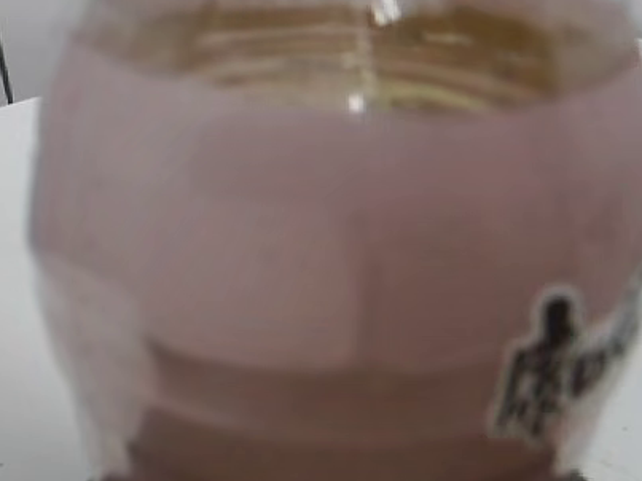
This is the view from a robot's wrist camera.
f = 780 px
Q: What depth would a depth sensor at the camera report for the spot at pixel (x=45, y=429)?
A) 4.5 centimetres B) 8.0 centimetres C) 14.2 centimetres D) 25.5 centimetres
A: D
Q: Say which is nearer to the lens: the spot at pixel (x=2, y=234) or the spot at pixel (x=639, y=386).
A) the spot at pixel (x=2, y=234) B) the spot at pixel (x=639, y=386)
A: B
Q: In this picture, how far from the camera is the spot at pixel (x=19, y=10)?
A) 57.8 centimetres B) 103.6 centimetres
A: A
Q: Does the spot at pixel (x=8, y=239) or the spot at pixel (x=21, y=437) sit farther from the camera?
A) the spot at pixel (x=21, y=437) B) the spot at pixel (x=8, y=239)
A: B
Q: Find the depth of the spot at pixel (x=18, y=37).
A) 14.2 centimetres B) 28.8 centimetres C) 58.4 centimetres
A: C
